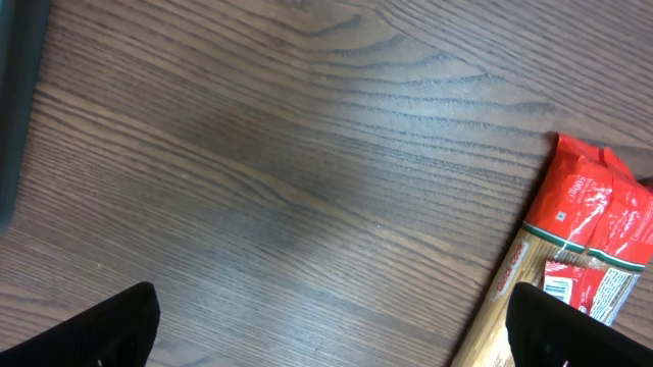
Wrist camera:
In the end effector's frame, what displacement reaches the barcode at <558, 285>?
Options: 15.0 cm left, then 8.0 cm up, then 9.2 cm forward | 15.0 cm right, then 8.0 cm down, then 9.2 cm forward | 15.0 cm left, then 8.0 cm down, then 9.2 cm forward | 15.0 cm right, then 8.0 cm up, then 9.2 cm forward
15.0 cm right, then 8.0 cm down, then 9.2 cm forward

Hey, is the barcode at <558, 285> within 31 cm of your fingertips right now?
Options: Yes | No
Yes

